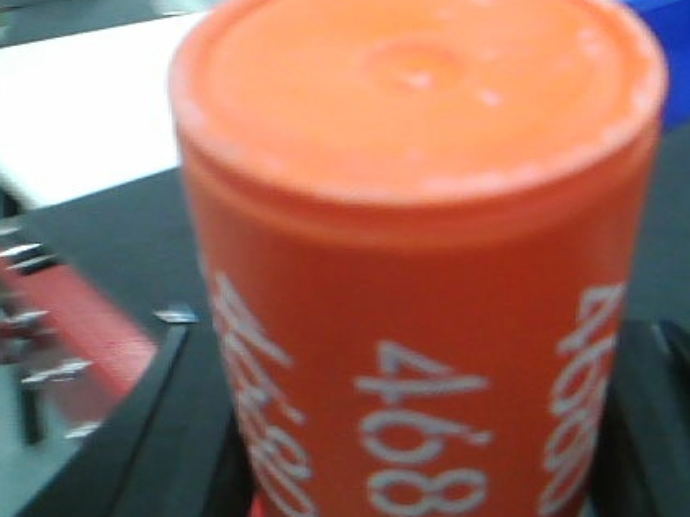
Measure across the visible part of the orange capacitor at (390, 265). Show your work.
Actual span ≈ 4.3 cm
Edges: (203, 265), (630, 265)
Span in pixels = 630 - 203 = 427 px
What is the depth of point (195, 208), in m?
0.081
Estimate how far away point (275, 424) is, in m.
0.082
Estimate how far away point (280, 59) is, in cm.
8.4
